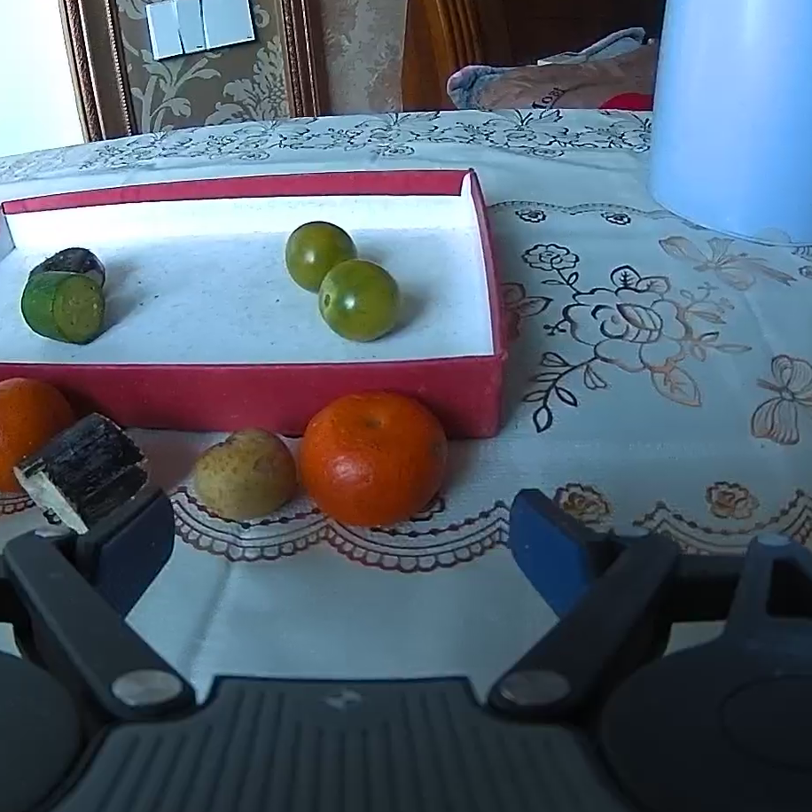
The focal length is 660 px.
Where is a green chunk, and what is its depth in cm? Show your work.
Position in the image: (62, 306)
Endpoints: (61, 341), (64, 271)
Size in the image = sqrt((64 - 61)^2 + (341 - 271)^2) = 70 px
Physical size: about 3.2 cm
Depth = focal length * physical size / size in the image = 660 * 3.2 / 70 = 30.2 cm
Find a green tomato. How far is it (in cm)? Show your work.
Position in the image: (358, 298)
Endpoints: (319, 300), (399, 300)
Size in the image = 399 - 319 = 80 px
Physical size: about 3.3 cm
Depth = focal length * physical size / size in the image = 660 * 3.3 / 80 = 27.2 cm
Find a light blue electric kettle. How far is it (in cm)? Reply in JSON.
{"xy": [761, 121], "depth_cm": 31.8}
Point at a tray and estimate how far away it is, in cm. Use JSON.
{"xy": [210, 341], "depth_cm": 29.2}
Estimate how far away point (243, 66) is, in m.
1.014
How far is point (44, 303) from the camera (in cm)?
28.6
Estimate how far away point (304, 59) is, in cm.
107.8
